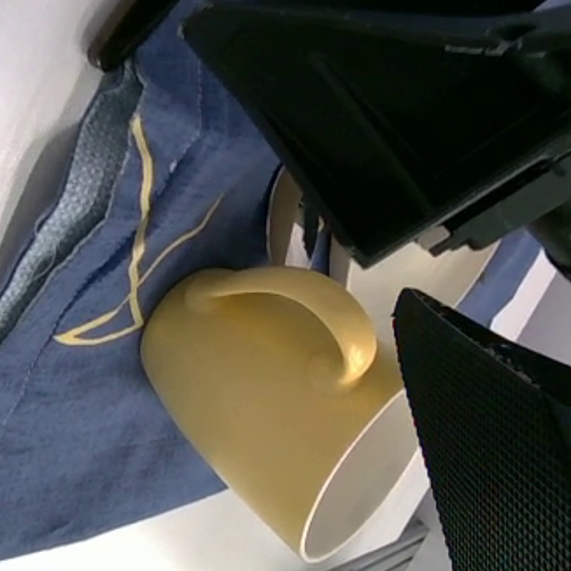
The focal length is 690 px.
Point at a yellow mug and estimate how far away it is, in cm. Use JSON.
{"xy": [268, 368], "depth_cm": 24.7}
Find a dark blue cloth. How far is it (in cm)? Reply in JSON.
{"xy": [77, 452], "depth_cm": 28.3}
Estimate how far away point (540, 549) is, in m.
0.086
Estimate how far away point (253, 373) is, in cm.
24.9
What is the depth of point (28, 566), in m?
0.307
